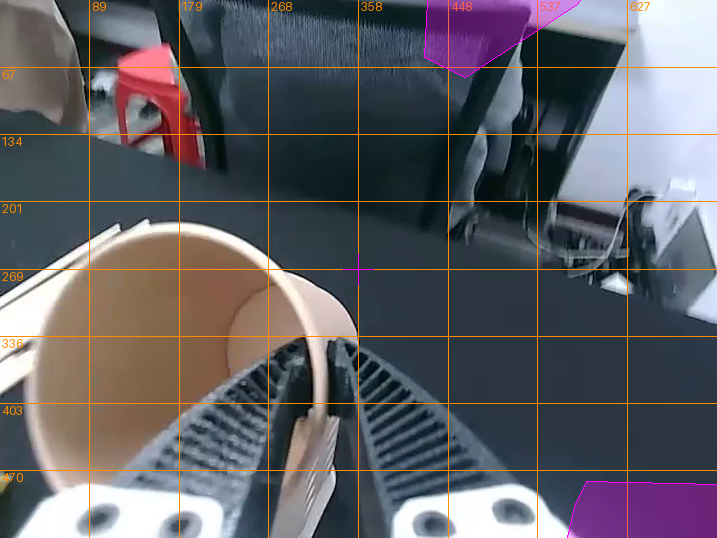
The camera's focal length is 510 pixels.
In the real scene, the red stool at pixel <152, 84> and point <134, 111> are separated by 51 cm, point to point.
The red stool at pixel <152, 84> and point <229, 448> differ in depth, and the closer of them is point <229, 448>.
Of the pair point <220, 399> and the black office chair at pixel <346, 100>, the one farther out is the black office chair at pixel <346, 100>.
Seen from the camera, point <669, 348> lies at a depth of 45 cm.
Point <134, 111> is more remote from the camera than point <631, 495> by 149 cm.
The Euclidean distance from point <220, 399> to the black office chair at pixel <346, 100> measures 63 cm.
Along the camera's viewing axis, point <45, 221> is 53 cm out.
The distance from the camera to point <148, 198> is 56 cm.
